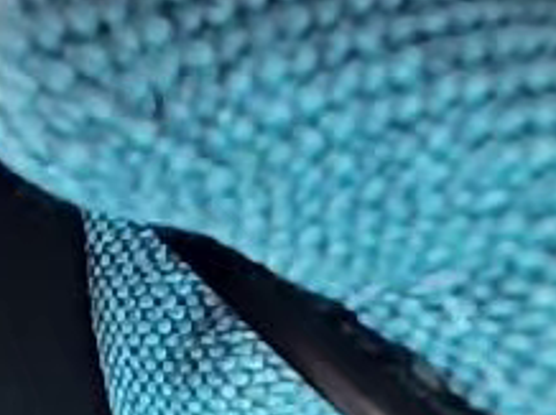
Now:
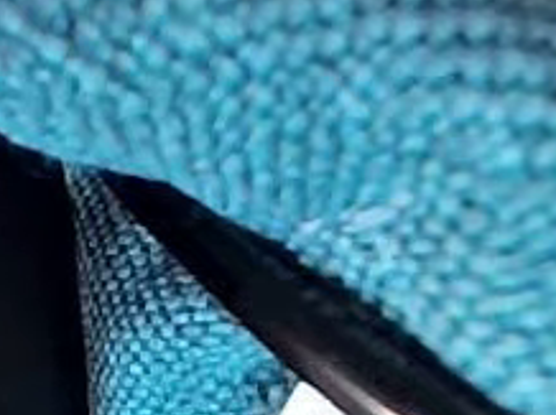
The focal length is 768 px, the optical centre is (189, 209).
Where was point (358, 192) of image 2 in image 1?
moved
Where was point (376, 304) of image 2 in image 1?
moved
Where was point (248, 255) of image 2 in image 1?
moved
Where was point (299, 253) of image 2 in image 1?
moved
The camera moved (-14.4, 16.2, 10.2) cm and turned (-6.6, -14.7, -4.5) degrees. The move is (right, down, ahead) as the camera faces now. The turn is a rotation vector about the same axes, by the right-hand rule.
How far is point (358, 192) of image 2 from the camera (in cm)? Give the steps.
Same point in image 1: it moved, so can't triangulate
Depth ≈ 5.7 cm
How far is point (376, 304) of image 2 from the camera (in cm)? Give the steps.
Same point in image 1: it moved, so can't triangulate
Depth ≈ 5.8 cm
